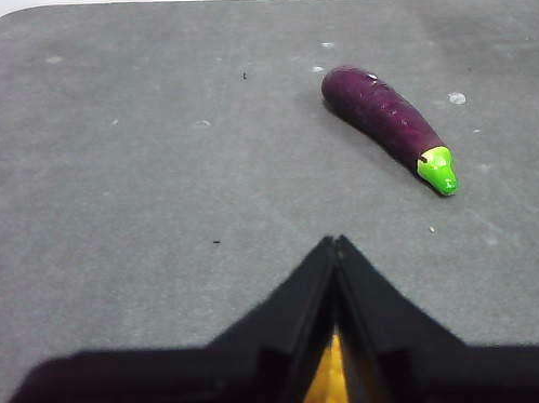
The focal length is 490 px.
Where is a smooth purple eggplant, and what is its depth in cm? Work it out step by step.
Location: (385, 119)
Edges: (380, 146), (411, 106)
Span in pixels = √((411 - 380)² + (146 - 106)²) = 51 px
Real span ≈ 3.9 cm
Distance = focal length · real span / span in pixels = 490 · 3.9 / 51 = 37.5 cm
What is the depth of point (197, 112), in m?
0.44
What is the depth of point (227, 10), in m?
0.69
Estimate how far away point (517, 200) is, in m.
0.33
